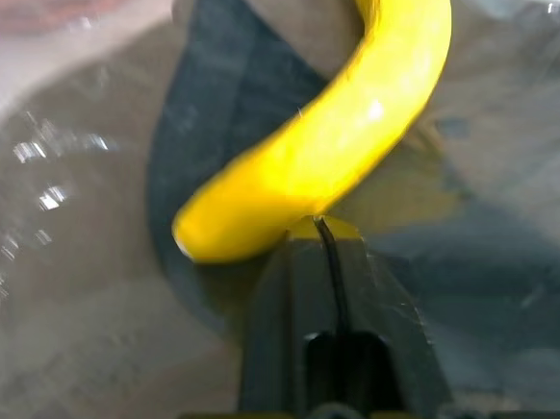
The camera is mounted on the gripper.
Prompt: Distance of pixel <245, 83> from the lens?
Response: 0.135 m

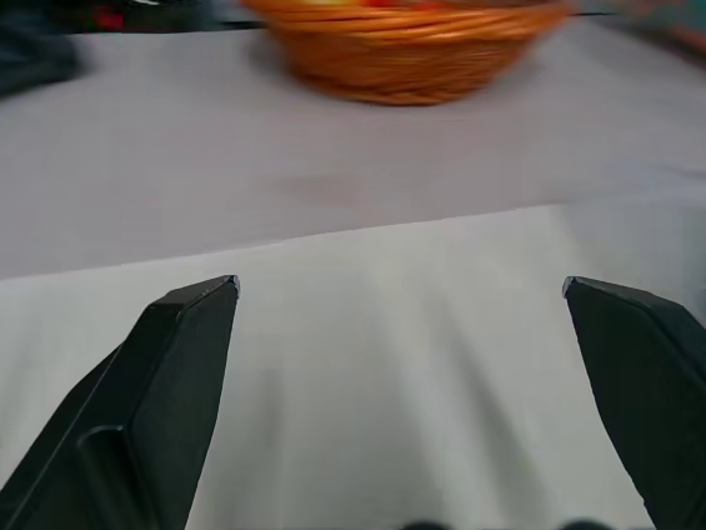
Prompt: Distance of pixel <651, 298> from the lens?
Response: 0.080 m

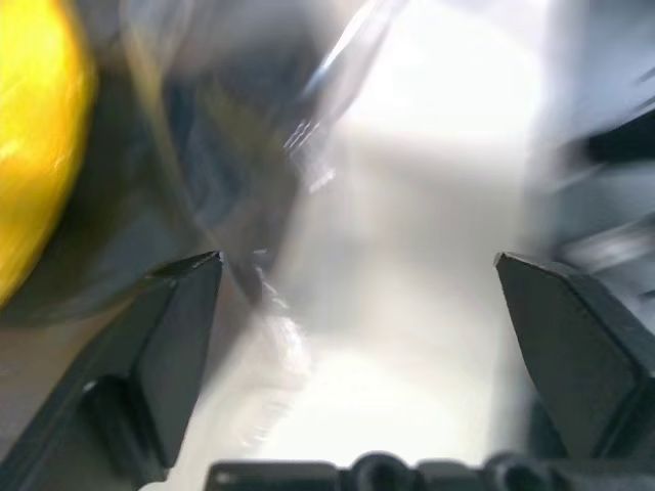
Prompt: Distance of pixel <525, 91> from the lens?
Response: 0.231 m

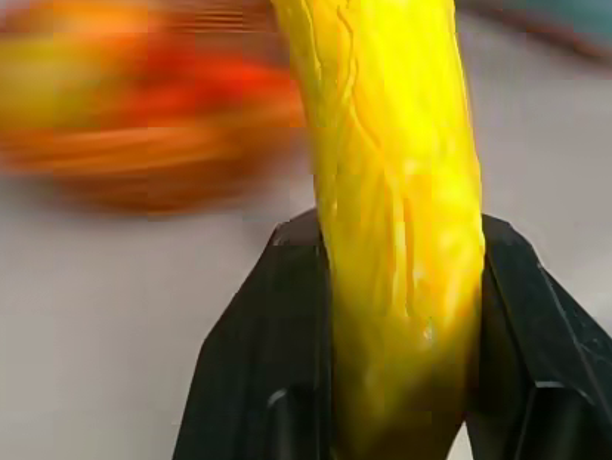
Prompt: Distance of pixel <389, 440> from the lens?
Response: 0.070 m

